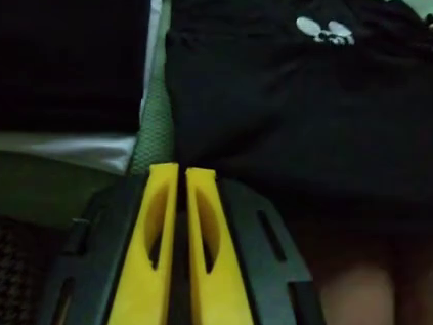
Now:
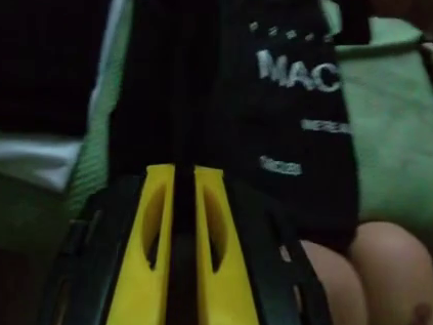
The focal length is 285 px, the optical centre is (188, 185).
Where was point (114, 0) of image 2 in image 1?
[150, 28]
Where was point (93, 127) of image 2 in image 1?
[144, 125]
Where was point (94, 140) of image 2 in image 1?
[146, 136]
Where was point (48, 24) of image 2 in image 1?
[102, 51]
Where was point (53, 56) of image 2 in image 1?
[109, 74]
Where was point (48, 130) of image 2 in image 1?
[109, 129]
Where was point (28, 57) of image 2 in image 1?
[89, 76]
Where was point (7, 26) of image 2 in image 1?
[71, 54]
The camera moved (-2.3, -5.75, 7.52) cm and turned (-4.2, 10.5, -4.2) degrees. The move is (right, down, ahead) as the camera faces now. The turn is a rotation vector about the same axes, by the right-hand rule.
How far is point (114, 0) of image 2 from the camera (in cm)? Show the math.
Match in image 1: (150, 28)
Lens distortion: too large to triangulate
Estimated depth: about 34.1 cm
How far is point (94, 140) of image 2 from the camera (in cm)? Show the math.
Match in image 1: (146, 136)
Lens distortion: small
With the camera's turn undone = (146, 136) rotated by (4.2, -10.5, 4.2) degrees = (94, 106)
Disparity in y = 106 - 140 = -34 px
Pixels from centre = 106 - 185 = -79 px
Depth = (focal length * move down - pixels from centre * move ahead) / disparity = (285 * (-5.75) - (-79) * 7.52) / (-34) = (-1638.75 - (-594.08)) / (-34) = -1044.67 / (-34) = 30.7 cm
